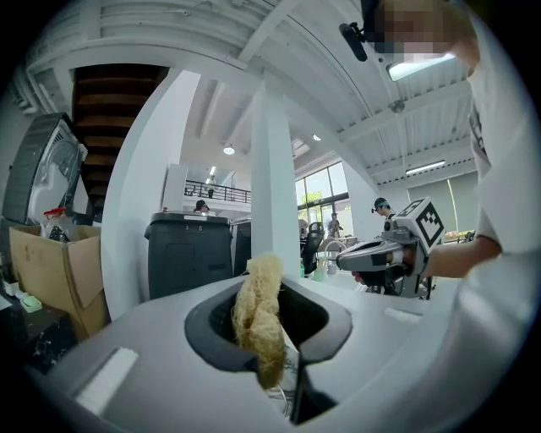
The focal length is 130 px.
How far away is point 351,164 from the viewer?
7.959 feet

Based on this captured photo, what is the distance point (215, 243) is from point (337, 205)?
5956 millimetres

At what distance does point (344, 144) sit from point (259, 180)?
2.116 metres

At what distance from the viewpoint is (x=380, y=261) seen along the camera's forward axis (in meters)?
0.137

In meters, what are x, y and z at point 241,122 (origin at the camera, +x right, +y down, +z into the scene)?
(-0.725, -2.674, 3.189)

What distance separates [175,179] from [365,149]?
360.9 centimetres

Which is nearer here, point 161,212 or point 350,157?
point 161,212

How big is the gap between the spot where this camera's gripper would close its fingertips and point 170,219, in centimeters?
71.7

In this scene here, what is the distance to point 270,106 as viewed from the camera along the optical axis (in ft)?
2.729

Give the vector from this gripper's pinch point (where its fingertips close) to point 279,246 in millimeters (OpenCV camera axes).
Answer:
(59, 115, 540)

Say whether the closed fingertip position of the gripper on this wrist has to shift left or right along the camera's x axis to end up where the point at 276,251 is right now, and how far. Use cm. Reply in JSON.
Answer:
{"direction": "right", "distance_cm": 4.5}

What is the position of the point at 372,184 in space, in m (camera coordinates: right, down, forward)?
(3.521, -0.982, 3.465)

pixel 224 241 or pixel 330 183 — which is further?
pixel 330 183

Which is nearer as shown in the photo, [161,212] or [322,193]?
[161,212]

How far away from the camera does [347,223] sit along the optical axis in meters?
5.026

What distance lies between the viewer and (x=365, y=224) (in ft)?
14.070

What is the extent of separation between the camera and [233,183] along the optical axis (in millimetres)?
5842

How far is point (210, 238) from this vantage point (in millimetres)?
752

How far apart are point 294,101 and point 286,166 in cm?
106.9

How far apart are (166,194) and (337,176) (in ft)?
20.742

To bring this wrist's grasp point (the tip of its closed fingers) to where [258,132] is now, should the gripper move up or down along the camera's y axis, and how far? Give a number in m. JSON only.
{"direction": "up", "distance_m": 0.683}

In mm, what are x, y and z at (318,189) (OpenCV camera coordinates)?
(2596, -1226, 6055)

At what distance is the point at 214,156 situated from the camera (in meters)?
4.503

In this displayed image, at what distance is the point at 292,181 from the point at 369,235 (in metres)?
5.209

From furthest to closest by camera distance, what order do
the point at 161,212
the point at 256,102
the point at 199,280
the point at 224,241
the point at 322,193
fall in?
the point at 322,193 → the point at 256,102 → the point at 224,241 → the point at 199,280 → the point at 161,212

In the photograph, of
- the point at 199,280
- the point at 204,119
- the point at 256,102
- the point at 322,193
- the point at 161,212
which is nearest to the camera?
the point at 161,212

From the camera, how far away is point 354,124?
5.298 ft
